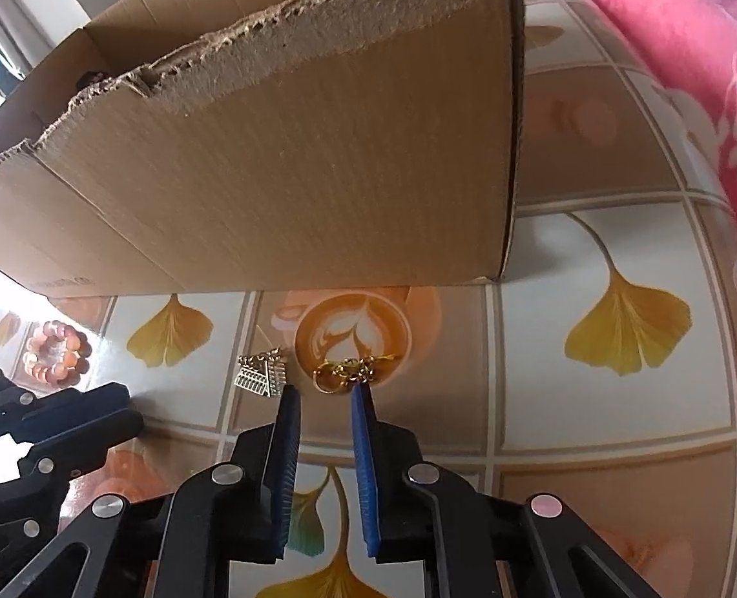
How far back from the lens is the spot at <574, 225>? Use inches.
5.7 in

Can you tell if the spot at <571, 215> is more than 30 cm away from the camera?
no

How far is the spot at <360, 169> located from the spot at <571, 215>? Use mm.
98 mm

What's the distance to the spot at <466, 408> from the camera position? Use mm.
127 mm

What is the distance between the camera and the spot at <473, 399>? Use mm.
128 mm

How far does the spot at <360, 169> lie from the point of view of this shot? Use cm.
9.7 cm

